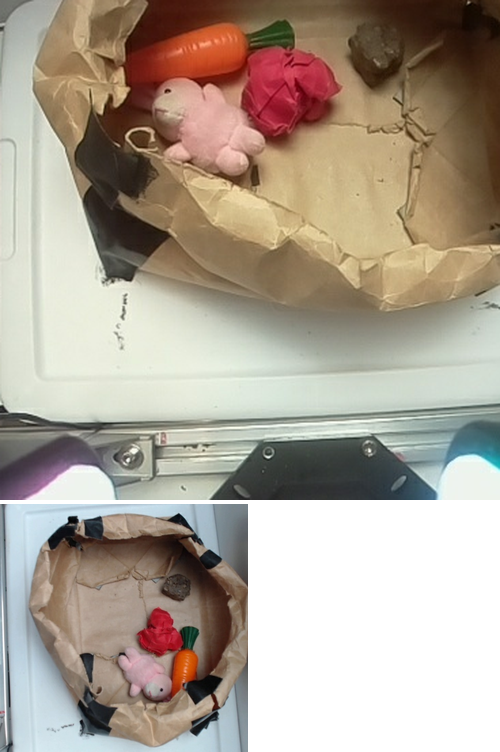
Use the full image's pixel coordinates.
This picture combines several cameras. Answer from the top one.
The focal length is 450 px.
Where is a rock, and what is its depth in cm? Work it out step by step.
Position in the image: (375, 48)
Edges: (359, 25), (393, 73)
Apparent size = √((393 - 359)² + (73 - 25)²) = 59 px
Real size ≈ 3.8 cm
Distance from the camera = focal length · real size / apparent size = 450 · 3.8 / 59 = 29.0 cm
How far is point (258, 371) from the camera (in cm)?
27.8
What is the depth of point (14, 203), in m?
0.291
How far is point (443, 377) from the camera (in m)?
0.273
